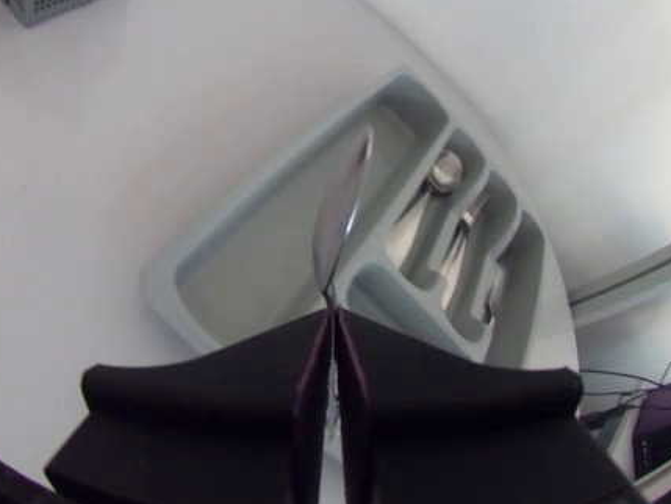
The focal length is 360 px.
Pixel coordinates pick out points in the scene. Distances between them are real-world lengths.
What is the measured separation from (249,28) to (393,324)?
0.34 meters

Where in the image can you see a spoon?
(344,207)

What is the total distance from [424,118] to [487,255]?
171mm

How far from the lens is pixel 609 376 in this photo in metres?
0.80

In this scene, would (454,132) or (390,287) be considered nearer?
(390,287)

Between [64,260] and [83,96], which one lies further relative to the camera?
[83,96]

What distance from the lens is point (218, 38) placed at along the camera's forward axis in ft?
0.98

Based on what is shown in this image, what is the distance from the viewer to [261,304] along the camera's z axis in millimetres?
229

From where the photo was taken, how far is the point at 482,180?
0.36 meters

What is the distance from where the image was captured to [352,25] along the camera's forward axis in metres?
0.46

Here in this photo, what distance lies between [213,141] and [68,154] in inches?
4.48

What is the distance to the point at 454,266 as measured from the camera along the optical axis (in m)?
0.35

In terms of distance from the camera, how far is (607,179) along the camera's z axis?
560 millimetres

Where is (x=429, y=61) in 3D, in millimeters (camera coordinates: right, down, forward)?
(171, -342, 563)

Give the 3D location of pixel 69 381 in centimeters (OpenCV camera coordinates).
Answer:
(-14.5, 7.4, 14.5)

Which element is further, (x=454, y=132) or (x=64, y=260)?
(x=454, y=132)

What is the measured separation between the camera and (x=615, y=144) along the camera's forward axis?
0.51 m

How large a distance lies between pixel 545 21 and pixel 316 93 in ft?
1.45
